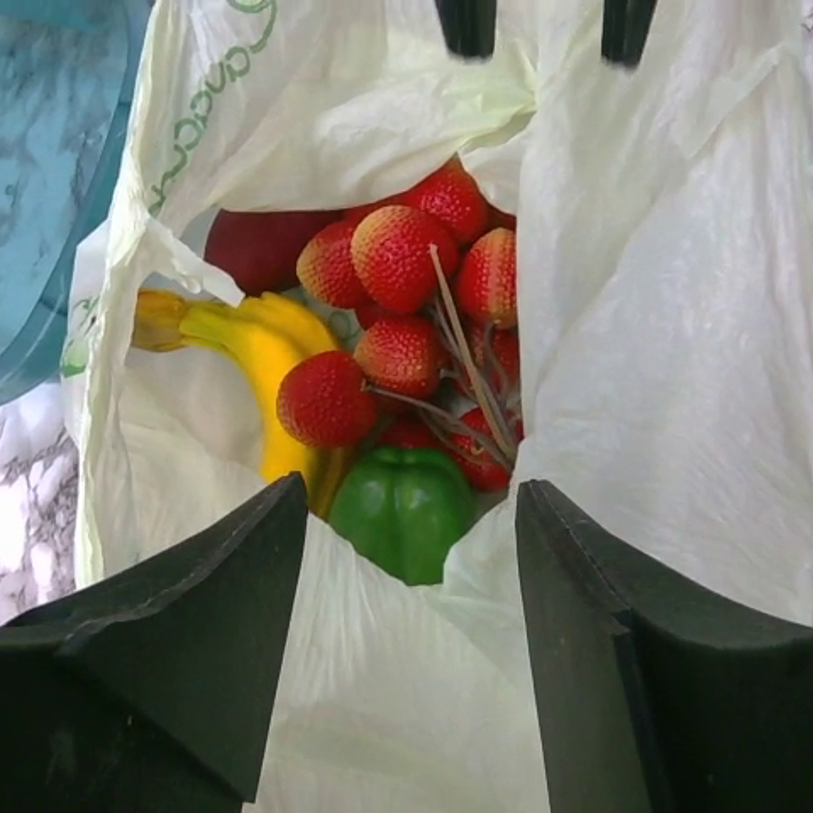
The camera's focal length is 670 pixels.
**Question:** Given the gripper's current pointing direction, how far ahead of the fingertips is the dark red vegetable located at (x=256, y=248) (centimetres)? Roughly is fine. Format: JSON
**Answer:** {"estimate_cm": 18}

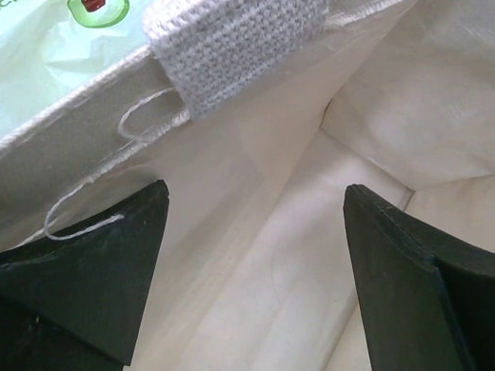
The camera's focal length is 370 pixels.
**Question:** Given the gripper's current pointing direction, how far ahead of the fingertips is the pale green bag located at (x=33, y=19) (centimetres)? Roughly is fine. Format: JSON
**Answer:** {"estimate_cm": 12}

